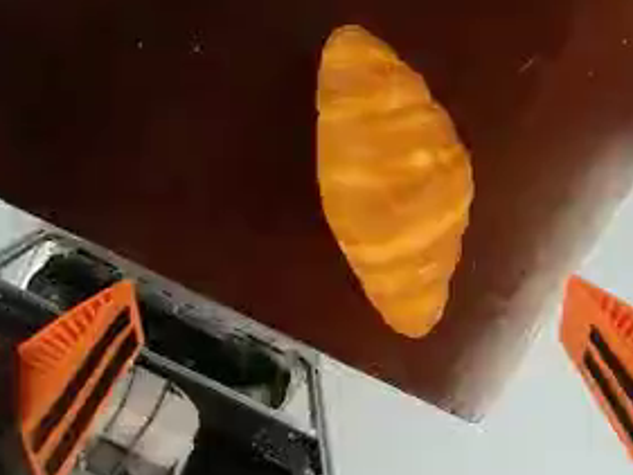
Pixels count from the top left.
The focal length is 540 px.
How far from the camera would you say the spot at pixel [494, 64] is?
about 250 millimetres
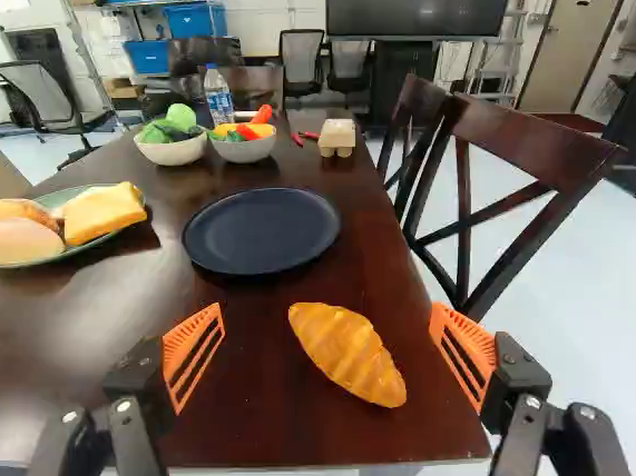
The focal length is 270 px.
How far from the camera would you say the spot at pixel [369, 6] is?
about 2646 millimetres
